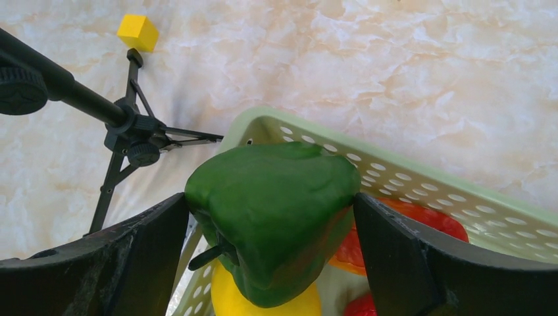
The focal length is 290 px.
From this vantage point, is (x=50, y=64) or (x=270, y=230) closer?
(x=270, y=230)

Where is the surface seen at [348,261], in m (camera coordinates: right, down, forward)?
(0.045, 0.065, 0.183)

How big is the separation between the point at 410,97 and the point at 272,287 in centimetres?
20.3

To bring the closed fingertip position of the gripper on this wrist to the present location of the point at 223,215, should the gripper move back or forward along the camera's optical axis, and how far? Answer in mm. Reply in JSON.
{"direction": "back", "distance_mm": 34}

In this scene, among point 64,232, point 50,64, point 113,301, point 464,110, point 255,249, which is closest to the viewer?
point 113,301

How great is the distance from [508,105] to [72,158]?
0.400m

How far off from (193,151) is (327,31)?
6.76 inches

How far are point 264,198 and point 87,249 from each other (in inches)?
2.40

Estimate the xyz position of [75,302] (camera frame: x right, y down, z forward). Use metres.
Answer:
(-0.046, 0.032, 0.063)

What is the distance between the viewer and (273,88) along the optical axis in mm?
267

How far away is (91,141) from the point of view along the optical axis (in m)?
0.281

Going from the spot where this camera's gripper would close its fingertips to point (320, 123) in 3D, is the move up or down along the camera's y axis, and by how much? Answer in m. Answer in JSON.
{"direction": "up", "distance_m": 0.053}

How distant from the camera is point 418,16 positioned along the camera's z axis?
0.265 meters

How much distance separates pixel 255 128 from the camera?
7.02 inches

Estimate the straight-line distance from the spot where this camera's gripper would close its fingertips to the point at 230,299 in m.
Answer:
0.072

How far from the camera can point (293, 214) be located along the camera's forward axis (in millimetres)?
115

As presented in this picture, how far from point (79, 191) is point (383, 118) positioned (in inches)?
11.36

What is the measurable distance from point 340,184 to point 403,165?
0.044 m

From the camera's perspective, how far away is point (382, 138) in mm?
240

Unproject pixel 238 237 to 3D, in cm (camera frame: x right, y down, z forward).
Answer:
(-1.6, 3.1, 11.2)

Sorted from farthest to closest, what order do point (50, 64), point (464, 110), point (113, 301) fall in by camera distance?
point (464, 110) → point (50, 64) → point (113, 301)

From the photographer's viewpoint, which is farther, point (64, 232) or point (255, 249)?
point (64, 232)

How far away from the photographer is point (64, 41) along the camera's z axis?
321mm

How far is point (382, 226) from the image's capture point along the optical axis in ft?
0.361

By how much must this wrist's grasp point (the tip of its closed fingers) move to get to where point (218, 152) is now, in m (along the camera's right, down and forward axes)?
(-0.032, -0.025, 0.020)

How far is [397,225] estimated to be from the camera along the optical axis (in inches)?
3.88

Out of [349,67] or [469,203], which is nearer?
[469,203]
